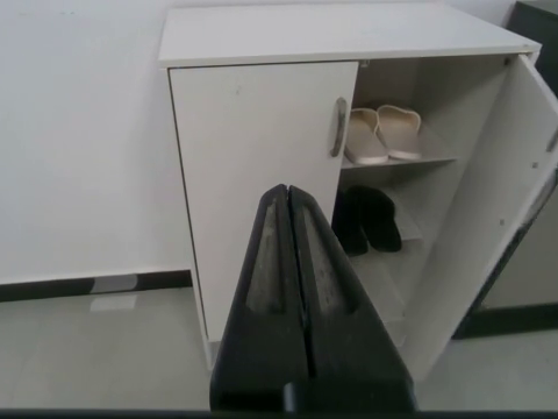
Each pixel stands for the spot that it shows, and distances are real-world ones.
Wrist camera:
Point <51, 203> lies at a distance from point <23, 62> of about 34.4 cm.
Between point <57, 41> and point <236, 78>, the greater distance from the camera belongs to point <57, 41>.
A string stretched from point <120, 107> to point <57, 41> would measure 16.4 cm.
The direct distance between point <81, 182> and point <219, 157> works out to 47.7 cm.
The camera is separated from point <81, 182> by 88.3 cm.
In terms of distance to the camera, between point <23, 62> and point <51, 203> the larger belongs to point <51, 203>.
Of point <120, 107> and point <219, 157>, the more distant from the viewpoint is point <120, 107>.
